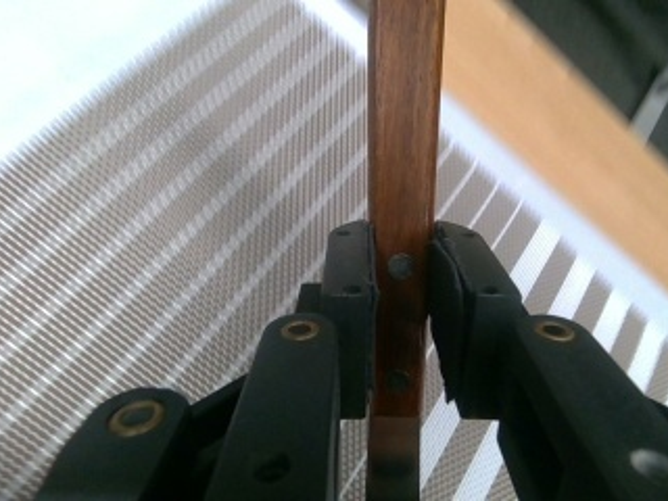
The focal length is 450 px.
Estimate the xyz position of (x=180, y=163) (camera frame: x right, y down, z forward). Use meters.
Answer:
(-0.049, -0.028, 0.150)

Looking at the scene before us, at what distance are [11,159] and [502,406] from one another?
14.6cm

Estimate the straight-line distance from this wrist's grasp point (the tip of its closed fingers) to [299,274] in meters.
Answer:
0.050

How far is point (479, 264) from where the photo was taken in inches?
3.29

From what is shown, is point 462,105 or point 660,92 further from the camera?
point 660,92

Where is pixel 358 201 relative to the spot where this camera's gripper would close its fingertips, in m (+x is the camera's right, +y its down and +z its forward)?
(-0.007, -0.026, 0.054)

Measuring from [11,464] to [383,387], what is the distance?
0.099 meters

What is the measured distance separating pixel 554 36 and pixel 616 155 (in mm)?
1189

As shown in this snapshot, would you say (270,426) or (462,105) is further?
(462,105)

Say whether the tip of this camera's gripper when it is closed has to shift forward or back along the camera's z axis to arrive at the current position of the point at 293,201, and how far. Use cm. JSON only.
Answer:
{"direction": "forward", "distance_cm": 4.7}

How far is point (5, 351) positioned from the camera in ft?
0.411

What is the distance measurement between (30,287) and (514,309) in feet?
0.418

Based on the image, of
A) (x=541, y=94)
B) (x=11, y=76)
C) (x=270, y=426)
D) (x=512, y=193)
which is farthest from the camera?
(x=541, y=94)

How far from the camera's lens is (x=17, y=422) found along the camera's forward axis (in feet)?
0.401

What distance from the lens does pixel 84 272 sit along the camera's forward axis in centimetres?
13.5

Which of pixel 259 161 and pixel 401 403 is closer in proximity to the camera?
pixel 401 403

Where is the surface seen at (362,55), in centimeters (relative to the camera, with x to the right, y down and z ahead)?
(1.2, -7.9, 18.2)

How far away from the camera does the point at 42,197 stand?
13.6 centimetres

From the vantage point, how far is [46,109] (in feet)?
0.468

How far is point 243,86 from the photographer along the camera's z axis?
163 mm

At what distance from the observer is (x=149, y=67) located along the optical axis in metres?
0.155

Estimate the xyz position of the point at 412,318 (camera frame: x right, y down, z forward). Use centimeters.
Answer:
(1.7, 1.4, 9.5)

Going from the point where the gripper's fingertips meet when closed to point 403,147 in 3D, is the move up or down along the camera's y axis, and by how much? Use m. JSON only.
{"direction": "up", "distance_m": 0.029}

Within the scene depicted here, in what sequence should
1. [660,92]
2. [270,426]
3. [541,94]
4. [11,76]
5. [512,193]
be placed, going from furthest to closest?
1. [660,92]
2. [541,94]
3. [512,193]
4. [11,76]
5. [270,426]

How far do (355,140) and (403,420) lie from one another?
108mm

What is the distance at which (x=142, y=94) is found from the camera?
0.152 metres

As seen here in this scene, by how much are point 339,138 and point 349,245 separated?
0.288ft
